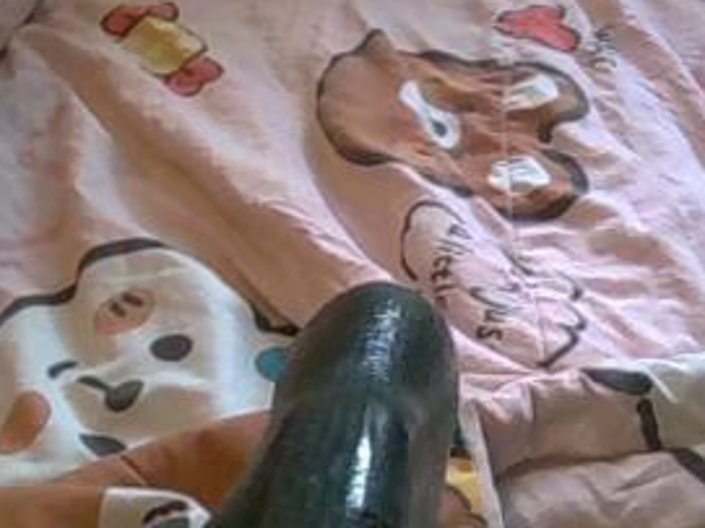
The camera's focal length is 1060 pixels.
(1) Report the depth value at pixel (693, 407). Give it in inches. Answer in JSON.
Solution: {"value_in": 17.3}
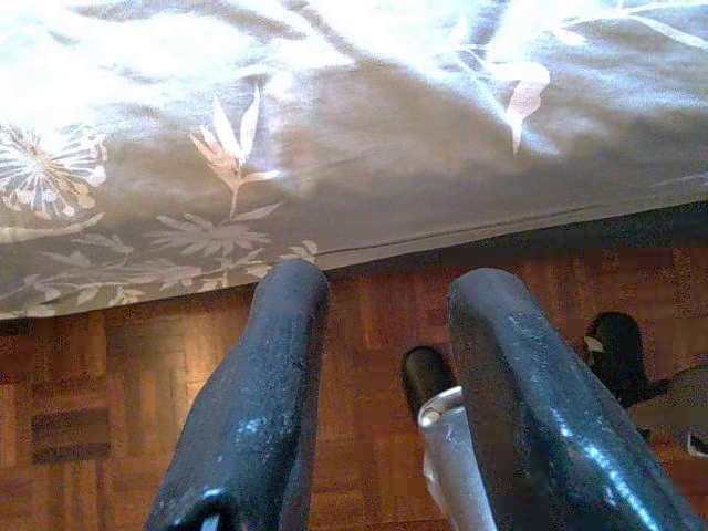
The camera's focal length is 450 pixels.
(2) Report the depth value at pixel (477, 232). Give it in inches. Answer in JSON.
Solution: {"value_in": 15.0}
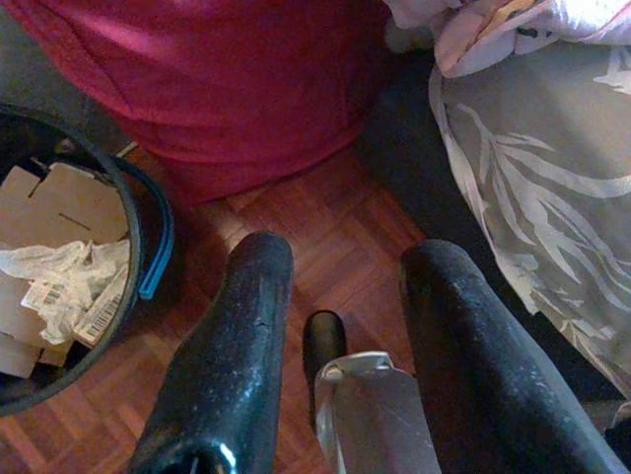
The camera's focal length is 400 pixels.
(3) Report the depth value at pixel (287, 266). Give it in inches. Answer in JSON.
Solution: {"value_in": 3.6}
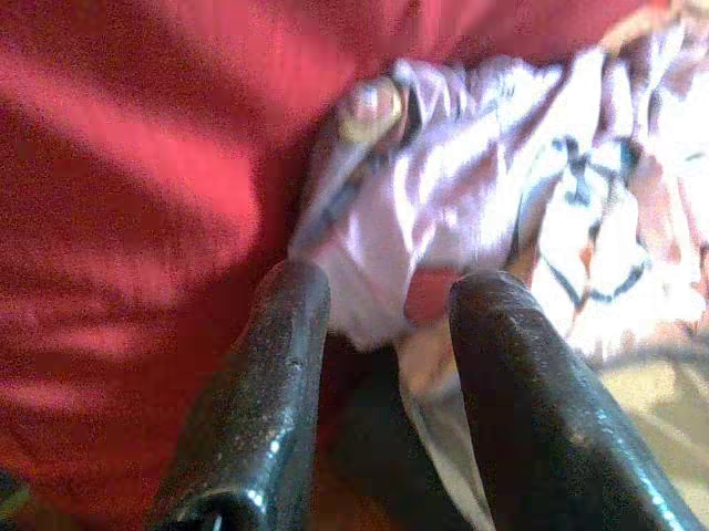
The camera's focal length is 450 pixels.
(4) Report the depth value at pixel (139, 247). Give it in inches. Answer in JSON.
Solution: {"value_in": 9.0}
